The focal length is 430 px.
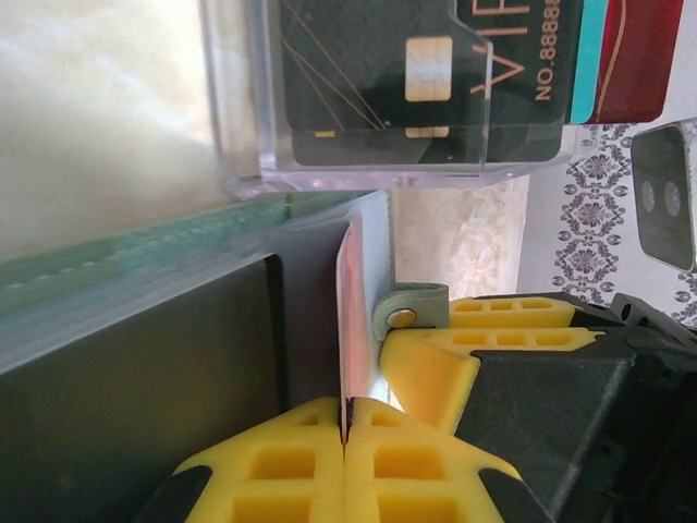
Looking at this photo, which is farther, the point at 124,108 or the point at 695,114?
the point at 695,114

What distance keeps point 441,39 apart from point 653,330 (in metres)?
0.11

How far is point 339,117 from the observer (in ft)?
0.27

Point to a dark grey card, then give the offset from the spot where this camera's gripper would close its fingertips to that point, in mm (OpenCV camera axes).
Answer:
[359,65], offset (3, -70, -16)

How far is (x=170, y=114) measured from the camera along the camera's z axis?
0.07 meters

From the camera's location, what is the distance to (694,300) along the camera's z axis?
49.5cm

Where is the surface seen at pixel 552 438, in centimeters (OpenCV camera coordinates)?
(5.6, 4.6, 11.3)

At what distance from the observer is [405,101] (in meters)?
0.08

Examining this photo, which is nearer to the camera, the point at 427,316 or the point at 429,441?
the point at 429,441

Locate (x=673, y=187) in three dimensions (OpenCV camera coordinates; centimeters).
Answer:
(9.9, -2.3, 12.6)

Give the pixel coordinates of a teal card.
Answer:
(588, 55)

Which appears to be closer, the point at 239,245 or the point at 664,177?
the point at 239,245

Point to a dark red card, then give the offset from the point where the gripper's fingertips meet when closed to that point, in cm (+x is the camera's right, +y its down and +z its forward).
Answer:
(637, 55), offset (9.0, -9.9, 3.6)

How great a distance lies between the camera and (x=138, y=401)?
0.07 m

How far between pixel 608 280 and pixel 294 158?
56.8 cm

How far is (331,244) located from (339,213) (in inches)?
0.45

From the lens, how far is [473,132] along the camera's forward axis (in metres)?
0.08

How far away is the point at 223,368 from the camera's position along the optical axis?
8.1 centimetres

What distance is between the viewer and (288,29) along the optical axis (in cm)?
7.7
